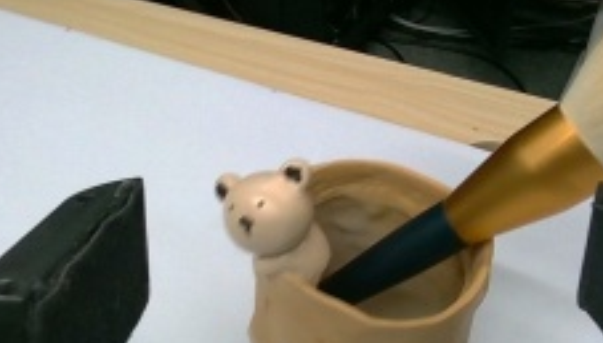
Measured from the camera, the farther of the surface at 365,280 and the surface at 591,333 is the surface at 591,333.
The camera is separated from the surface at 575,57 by 1.584 metres.
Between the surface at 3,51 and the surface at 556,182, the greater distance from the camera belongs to the surface at 3,51.
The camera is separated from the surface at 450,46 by 1.619 metres.
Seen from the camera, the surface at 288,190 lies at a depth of 0.169 metres.
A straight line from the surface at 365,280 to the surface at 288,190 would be 0.052 metres long.
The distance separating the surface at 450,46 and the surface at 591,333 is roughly 1.473 metres.
